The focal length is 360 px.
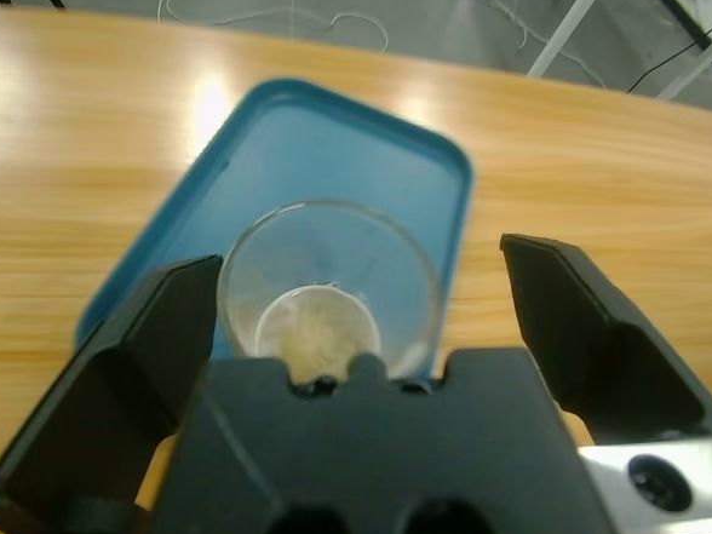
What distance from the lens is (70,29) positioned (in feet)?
0.88

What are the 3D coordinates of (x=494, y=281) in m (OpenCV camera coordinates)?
(0.092, 0.010, 0.237)

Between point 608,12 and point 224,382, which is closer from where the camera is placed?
point 224,382

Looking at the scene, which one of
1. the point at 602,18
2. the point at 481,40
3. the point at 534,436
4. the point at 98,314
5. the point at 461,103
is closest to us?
the point at 534,436

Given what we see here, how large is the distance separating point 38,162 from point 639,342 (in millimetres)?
292

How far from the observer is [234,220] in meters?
0.22

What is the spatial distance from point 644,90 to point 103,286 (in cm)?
257.4

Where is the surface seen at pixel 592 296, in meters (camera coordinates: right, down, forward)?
(0.051, 0.006, 0.078)

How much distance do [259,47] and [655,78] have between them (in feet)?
8.50

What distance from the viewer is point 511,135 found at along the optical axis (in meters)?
0.31

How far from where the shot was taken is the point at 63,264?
188mm

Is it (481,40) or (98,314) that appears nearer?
(98,314)

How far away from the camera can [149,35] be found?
0.913 feet

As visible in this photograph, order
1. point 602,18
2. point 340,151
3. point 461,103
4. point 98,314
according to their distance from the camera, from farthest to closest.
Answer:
point 602,18 → point 461,103 → point 340,151 → point 98,314

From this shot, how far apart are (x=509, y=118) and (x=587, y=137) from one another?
0.256 feet

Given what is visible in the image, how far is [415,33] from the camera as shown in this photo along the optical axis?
1729 millimetres

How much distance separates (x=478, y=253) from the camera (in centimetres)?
24.5

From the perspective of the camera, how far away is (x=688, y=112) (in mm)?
391

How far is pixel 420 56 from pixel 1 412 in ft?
6.08

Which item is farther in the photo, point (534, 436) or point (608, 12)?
point (608, 12)

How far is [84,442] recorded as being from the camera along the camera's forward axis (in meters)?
0.06

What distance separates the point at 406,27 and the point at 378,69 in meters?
1.73

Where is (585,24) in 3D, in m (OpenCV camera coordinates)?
(1.351, -1.425, 2.136)
